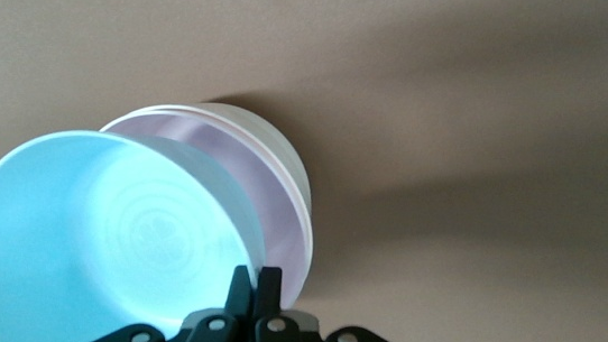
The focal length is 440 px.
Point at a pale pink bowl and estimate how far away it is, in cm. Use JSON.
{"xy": [278, 200], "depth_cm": 21.9}
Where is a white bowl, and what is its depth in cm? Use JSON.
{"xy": [264, 128], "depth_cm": 21.2}
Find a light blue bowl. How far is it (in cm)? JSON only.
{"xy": [97, 234], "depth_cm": 19.3}
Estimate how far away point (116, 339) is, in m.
0.110
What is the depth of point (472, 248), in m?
0.218
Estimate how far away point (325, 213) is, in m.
0.230
